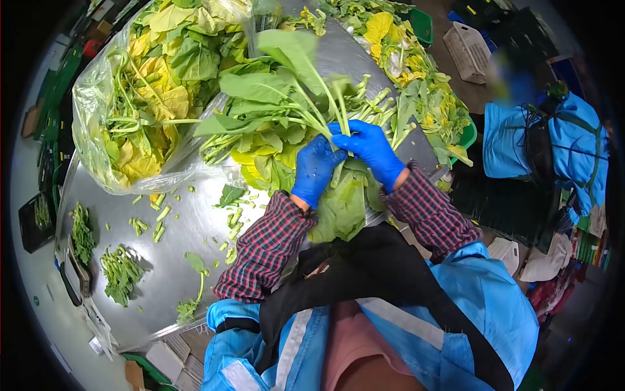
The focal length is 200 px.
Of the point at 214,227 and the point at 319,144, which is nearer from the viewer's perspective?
the point at 319,144

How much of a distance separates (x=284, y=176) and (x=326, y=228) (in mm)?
155

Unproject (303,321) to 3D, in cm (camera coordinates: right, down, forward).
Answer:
(-1.4, 12.1, 17.5)

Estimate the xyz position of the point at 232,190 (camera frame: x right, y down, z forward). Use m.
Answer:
(-0.224, -0.027, 0.500)

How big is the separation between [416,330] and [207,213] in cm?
57.3

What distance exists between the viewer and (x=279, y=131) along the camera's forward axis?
400mm

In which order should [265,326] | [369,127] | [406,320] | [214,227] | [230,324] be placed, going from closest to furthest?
1. [406,320]
2. [265,326]
3. [230,324]
4. [369,127]
5. [214,227]

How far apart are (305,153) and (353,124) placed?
0.310 ft

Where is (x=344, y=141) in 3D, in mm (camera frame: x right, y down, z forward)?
(43, -93, 306)

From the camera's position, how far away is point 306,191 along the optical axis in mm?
321

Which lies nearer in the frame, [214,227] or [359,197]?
[359,197]

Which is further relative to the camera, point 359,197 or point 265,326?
point 359,197

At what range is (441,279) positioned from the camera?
221 millimetres

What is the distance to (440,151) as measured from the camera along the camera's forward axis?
556 millimetres

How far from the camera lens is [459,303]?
0.150m

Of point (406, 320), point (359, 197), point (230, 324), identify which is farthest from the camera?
point (359, 197)

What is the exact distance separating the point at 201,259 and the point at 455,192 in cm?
174.0

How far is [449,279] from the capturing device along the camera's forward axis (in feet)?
0.674

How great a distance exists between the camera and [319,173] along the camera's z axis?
0.319 m

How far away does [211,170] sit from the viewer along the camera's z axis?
43.7cm

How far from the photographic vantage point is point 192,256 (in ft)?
1.735

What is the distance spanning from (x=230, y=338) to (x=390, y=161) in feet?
1.119

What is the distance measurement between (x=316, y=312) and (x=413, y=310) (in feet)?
0.333
